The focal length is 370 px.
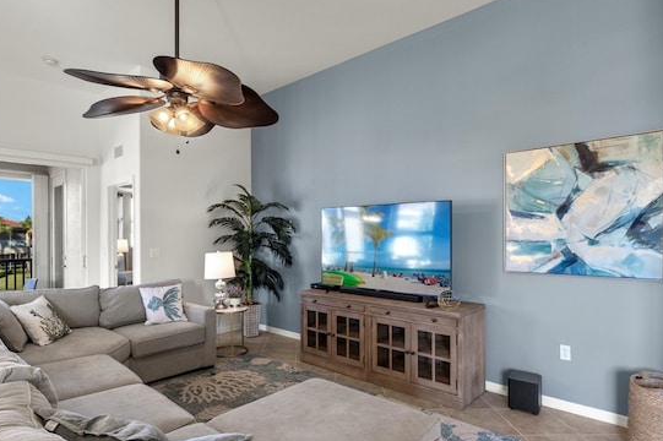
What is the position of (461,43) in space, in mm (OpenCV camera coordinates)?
(1159, -1587, 3483)

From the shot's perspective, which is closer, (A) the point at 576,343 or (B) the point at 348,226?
(A) the point at 576,343

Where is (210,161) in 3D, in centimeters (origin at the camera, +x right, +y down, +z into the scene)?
(-170, -82, 516)

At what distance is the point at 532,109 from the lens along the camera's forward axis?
10.2 ft

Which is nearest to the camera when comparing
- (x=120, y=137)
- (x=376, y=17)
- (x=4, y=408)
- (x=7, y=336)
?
(x=4, y=408)

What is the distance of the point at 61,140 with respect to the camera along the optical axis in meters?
4.90

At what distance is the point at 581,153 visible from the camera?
9.33ft

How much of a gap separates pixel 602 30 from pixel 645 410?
2.55 metres

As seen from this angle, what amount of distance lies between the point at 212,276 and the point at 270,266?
108cm

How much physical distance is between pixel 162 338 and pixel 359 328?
70.2 inches

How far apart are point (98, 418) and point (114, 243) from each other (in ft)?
15.3

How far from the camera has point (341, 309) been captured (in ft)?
11.8

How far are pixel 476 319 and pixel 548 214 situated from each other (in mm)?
981

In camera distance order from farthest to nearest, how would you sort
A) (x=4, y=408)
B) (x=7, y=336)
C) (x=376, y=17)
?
(x=376, y=17), (x=7, y=336), (x=4, y=408)

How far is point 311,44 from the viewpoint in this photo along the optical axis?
13.0 ft

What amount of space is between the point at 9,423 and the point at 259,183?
4697 mm

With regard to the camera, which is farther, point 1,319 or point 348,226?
point 348,226

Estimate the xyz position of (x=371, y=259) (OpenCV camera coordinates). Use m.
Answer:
(0.39, 0.38, 3.65)

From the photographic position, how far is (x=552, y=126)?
3.00m

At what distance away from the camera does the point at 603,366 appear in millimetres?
2725

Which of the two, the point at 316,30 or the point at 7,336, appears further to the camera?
the point at 316,30

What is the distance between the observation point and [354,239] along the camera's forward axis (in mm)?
3807

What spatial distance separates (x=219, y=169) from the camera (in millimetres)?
5279
